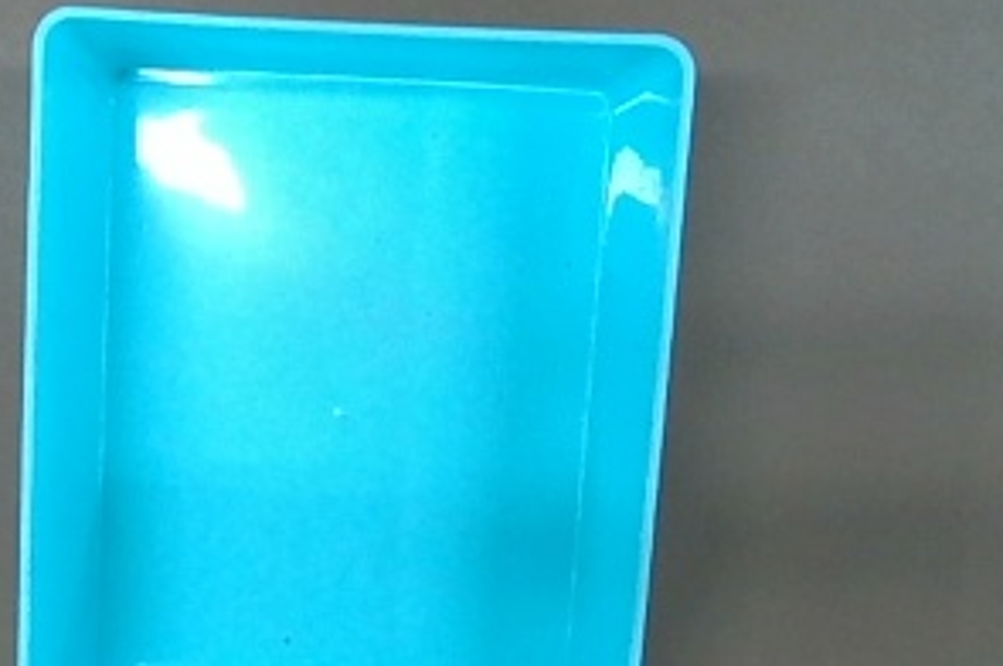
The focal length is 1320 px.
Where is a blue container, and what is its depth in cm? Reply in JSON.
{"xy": [355, 266], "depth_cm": 58.8}
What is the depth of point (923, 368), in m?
0.589
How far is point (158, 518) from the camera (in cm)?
60.7
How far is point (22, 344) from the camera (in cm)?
59.6
